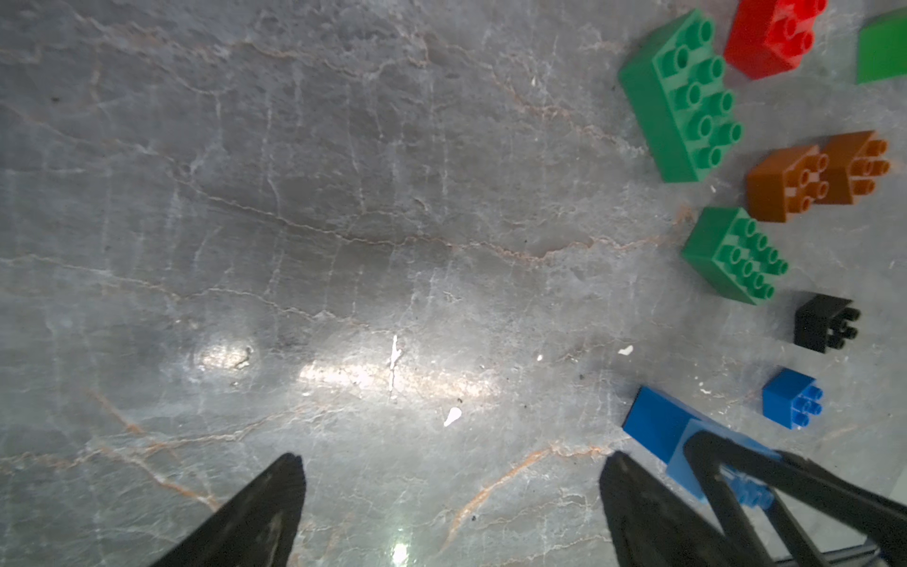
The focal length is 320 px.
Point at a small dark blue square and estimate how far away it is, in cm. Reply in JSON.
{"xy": [791, 397], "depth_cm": 25.1}
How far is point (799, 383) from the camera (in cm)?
25.7
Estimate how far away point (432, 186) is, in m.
0.133
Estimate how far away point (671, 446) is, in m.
0.185
